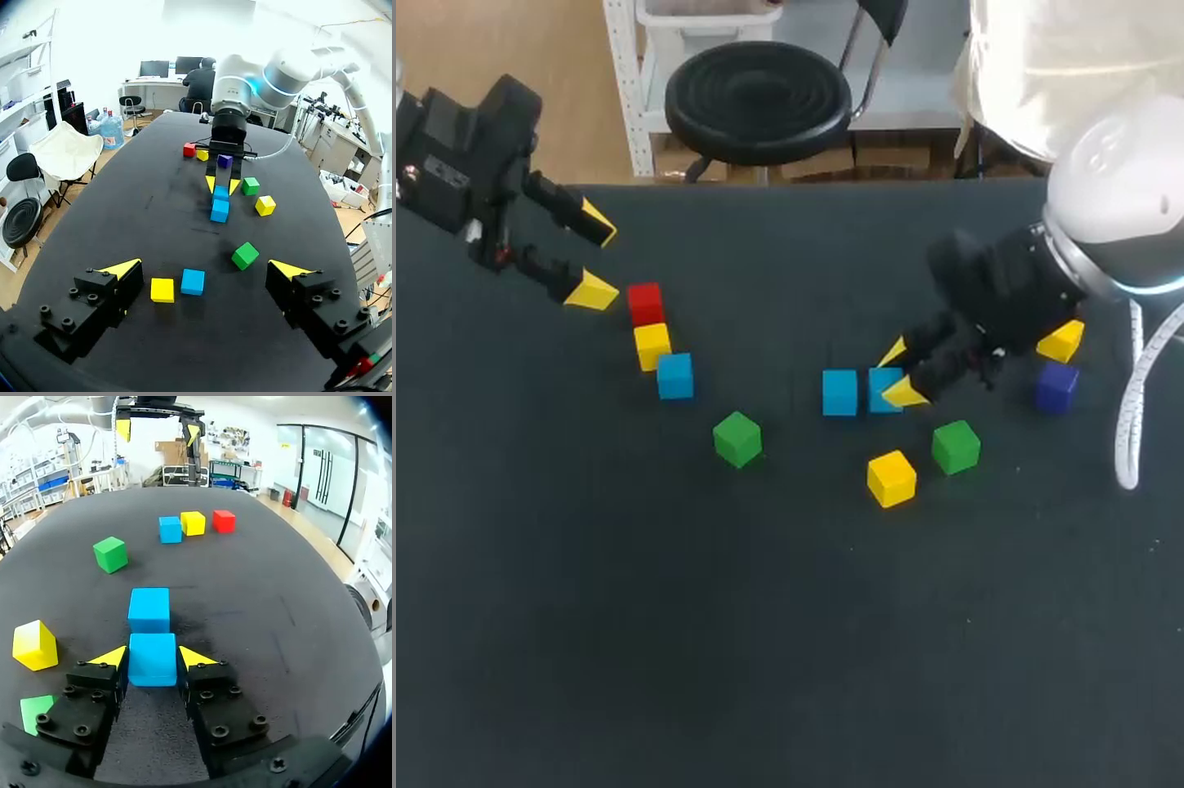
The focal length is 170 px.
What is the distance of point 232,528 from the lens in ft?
0.93

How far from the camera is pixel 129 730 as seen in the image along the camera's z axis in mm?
82

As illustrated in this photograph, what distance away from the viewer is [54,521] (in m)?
0.29

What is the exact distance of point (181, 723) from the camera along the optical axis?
3.66 inches

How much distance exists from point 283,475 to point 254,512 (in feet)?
15.92

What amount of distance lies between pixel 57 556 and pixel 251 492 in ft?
14.85

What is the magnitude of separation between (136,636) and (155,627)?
0.02 meters

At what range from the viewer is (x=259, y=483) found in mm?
3762

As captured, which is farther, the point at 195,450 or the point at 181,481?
the point at 181,481

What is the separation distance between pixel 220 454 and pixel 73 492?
3.67 metres

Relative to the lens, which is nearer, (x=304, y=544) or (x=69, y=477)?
(x=304, y=544)

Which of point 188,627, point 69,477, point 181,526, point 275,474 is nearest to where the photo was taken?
point 188,627

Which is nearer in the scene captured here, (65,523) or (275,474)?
(65,523)

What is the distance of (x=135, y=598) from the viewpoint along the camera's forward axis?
127 mm

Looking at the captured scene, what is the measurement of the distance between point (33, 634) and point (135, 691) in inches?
3.55

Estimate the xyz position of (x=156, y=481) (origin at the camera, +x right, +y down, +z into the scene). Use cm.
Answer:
(-78.3, -253.9, 329.1)

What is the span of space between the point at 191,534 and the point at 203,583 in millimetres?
108

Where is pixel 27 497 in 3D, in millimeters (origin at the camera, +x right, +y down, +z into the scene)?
(-4248, -2553, 2331)

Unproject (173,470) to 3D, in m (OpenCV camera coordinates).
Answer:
(-0.329, -2.488, 2.899)

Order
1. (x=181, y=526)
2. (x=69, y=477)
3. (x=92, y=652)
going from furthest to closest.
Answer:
(x=69, y=477), (x=181, y=526), (x=92, y=652)

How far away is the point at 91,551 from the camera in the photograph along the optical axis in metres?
0.21

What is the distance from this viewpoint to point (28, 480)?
2.06m

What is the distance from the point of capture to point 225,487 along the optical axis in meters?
3.47
